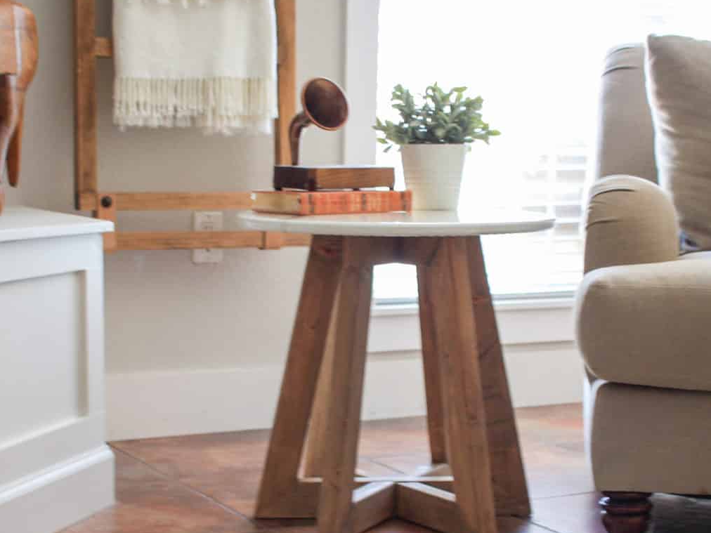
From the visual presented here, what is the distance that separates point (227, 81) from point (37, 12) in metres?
0.44

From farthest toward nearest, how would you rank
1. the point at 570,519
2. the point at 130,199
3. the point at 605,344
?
the point at 130,199 → the point at 570,519 → the point at 605,344

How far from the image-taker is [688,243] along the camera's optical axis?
96.5 inches

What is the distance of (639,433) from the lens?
1884mm

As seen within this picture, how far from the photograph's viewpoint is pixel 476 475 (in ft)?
7.04

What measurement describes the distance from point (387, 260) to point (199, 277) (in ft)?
3.26

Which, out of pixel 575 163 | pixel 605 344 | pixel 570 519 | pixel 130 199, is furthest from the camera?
pixel 575 163

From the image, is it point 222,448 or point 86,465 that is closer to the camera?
point 86,465

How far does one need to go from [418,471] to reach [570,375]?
111 centimetres

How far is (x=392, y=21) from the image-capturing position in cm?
335

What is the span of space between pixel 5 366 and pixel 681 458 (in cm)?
110

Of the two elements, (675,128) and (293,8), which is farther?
(293,8)

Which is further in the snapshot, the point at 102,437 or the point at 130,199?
the point at 130,199

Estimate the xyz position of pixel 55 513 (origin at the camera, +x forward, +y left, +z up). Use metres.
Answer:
(2.26, 0.53, -0.43)

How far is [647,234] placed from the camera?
209cm

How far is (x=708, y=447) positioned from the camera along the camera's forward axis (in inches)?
74.0

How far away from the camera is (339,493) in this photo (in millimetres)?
2133

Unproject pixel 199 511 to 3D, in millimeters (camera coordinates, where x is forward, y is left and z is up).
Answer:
(2376, 289, -453)

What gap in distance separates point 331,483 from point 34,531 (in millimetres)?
519

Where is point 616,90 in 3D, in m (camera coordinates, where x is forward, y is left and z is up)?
(2.59, -0.52, 0.35)

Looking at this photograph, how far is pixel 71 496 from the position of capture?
2.31m

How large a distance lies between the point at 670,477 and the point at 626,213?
1.48ft

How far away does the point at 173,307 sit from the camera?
3051 millimetres
